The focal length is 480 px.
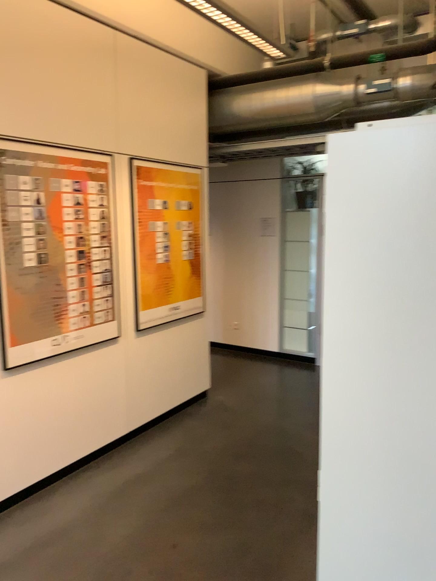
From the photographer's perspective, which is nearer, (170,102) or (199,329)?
(170,102)

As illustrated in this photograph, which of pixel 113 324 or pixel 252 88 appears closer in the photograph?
pixel 113 324

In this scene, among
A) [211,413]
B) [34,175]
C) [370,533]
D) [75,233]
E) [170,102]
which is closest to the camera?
[370,533]

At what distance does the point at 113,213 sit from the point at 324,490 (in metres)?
2.55

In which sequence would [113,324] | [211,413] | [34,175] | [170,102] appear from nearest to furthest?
[34,175], [113,324], [170,102], [211,413]

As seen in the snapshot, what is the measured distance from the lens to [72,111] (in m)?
3.05

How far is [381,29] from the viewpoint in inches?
156

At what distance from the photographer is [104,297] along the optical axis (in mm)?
3406

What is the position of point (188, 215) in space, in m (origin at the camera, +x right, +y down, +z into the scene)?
(-0.25, -0.60, 4.25)

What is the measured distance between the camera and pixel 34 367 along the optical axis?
294 cm

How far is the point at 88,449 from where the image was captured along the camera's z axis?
3354 millimetres

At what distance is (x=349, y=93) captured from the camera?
389cm

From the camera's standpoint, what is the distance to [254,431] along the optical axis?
3861 millimetres

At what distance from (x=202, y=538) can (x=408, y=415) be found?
5.98ft

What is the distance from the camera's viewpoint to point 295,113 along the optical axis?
166 inches

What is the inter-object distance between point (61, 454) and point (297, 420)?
1915mm

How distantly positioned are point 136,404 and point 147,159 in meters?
1.89

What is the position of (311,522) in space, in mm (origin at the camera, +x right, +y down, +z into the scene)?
(522, 1322, 2689)

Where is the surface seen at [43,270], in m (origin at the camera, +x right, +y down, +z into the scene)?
(-1.05, -0.08, 2.92)

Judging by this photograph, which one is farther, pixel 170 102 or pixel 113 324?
pixel 170 102

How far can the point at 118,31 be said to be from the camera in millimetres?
3389

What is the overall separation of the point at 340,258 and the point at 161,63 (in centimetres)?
314

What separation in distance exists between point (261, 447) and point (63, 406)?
1454mm
